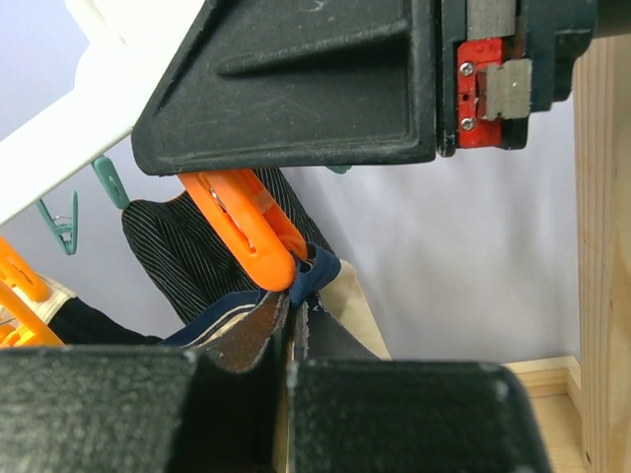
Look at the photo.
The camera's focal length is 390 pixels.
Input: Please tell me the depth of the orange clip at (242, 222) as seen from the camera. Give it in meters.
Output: It's 0.105 m away.
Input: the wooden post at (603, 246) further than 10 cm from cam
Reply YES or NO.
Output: YES
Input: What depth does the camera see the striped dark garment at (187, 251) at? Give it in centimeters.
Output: The camera is 42.3 cm from the striped dark garment at (187, 251).
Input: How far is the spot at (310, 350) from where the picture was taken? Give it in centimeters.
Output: Approximately 7.8 cm.
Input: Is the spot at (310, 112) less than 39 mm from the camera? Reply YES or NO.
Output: NO
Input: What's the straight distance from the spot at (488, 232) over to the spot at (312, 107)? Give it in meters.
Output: It comes to 0.385 m.
